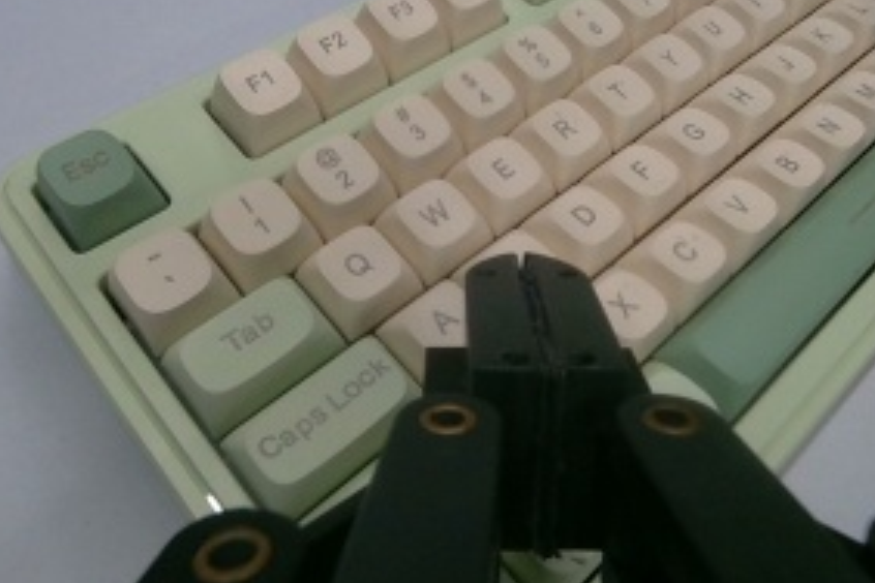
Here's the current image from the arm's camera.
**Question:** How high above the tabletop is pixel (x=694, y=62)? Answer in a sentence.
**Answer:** It's 0.030 m up.

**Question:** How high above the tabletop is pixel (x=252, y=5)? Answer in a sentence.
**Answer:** It's 0.000 m up.

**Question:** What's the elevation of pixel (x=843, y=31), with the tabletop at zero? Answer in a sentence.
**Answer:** Its height is 0.029 m.

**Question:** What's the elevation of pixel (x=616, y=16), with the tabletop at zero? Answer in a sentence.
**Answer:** Its height is 0.034 m.

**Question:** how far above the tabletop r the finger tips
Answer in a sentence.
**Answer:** I'd estimate 0.037 m.

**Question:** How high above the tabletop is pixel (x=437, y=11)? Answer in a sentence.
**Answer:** Its height is 0.034 m.

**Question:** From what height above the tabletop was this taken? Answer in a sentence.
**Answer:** It's 0.136 m up.

